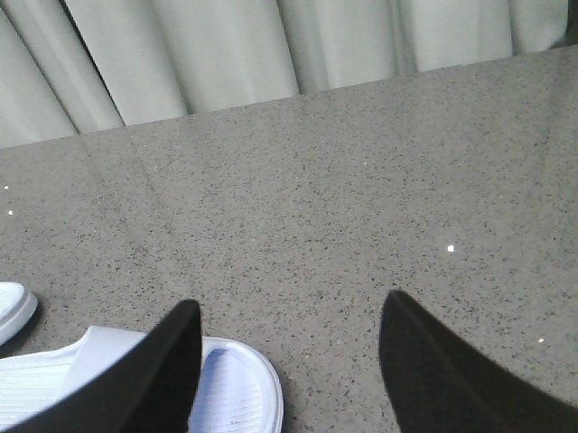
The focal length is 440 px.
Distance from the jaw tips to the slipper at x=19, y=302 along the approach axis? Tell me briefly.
22.1cm more.
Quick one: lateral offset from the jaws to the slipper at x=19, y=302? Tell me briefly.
22.3cm left, more or less.
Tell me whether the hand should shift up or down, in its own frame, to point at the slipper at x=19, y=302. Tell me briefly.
Shift down.
